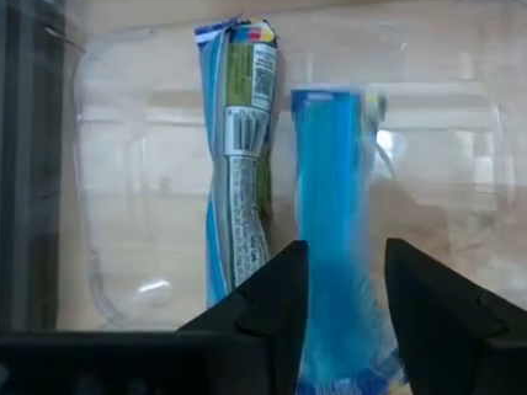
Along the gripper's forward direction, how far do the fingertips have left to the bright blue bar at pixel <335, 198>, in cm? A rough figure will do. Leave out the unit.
2
